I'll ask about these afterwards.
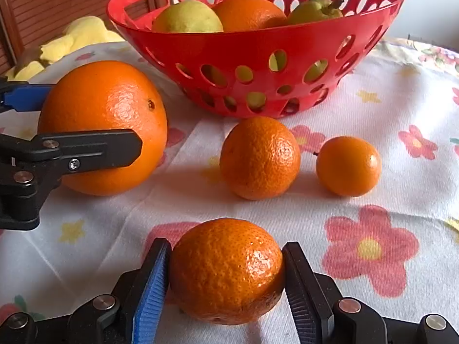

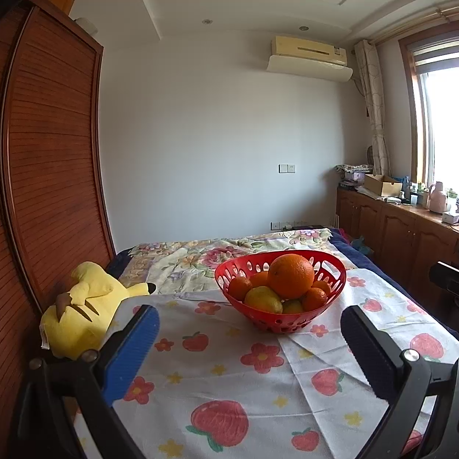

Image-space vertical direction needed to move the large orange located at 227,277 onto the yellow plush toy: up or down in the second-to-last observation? up
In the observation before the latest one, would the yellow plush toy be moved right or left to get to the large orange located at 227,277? right
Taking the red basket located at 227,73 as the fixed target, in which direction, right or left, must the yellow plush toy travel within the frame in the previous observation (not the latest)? right
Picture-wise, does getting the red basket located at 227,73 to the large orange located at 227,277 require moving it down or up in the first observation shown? down
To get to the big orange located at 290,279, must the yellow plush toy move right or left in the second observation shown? right
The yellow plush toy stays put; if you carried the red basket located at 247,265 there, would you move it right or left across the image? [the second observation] left
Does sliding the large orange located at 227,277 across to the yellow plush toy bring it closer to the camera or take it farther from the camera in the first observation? farther
